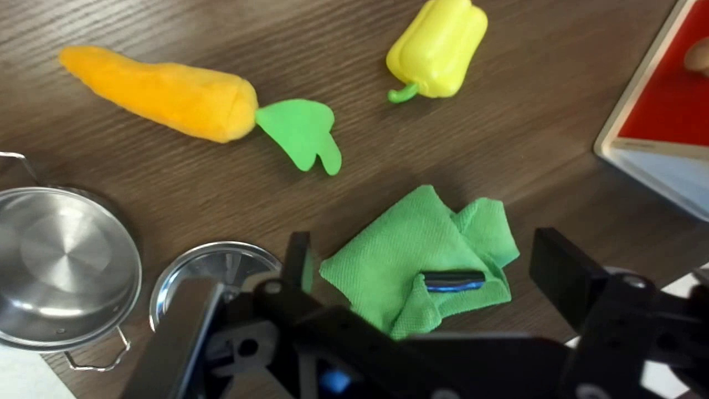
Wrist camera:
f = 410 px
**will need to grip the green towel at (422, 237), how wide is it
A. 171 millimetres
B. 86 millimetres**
B.

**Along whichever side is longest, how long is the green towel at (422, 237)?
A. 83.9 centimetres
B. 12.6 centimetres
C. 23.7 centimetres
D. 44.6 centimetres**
B.

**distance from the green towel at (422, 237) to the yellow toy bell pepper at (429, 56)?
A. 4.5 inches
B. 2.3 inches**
A.

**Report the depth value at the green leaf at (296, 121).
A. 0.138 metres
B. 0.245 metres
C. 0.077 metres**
B.

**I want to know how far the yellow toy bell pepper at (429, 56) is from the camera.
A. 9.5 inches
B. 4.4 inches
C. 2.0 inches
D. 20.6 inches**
A.

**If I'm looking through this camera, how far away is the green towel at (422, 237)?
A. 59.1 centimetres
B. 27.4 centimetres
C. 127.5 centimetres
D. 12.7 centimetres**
B.

